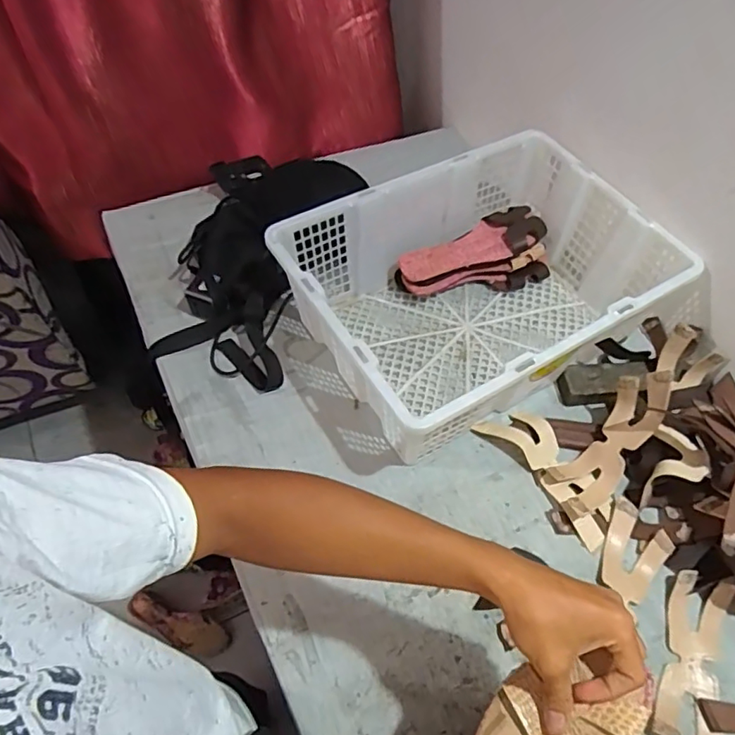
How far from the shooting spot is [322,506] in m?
0.400

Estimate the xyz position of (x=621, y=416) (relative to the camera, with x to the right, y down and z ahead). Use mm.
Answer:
(328, 65, 699)

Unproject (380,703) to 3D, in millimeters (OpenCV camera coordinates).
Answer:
(15, 353, 563)

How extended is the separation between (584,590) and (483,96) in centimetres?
100.6

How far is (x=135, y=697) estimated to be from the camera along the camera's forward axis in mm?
312

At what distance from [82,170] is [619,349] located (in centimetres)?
92.4

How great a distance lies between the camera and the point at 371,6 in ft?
3.449

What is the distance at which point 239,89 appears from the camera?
972 millimetres

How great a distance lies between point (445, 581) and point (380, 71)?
40.01 inches

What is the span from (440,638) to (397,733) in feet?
0.341

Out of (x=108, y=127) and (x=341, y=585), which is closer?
(x=341, y=585)

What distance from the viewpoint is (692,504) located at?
0.656 m

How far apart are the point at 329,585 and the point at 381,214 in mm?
505

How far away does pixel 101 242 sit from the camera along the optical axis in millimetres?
1066

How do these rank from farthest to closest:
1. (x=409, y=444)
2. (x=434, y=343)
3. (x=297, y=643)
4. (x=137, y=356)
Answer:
(x=137, y=356) > (x=434, y=343) > (x=409, y=444) > (x=297, y=643)

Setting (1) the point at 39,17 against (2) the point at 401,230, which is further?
(1) the point at 39,17

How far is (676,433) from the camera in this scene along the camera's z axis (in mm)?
665

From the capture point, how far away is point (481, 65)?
43.50 inches

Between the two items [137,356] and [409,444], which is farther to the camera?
[137,356]

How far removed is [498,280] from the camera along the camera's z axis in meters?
0.894

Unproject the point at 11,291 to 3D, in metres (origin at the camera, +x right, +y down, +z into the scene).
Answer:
(-0.673, -0.140, 1.119)

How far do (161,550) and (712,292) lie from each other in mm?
734

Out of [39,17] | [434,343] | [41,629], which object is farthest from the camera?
[39,17]
